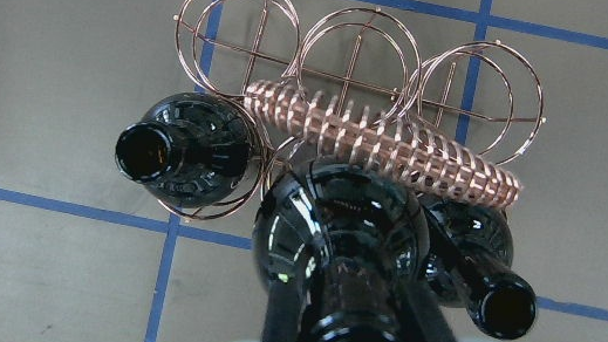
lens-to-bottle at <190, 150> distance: 26.9 centimeters
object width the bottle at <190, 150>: 7.0 centimeters
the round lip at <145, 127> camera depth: 23.3 centimeters
